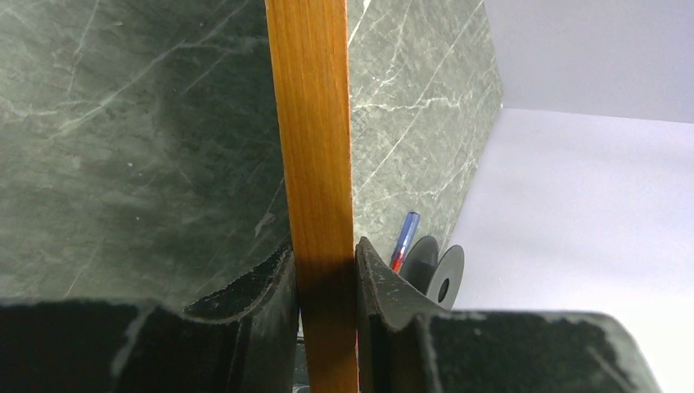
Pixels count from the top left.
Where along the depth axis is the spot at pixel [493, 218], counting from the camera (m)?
0.905 metres
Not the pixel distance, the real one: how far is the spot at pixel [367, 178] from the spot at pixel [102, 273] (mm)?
348 millimetres
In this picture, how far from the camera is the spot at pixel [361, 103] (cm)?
47.4 centimetres
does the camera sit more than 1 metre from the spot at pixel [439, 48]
no
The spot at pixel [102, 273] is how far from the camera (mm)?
272 millimetres
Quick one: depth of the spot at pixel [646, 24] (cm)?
62.0 centimetres
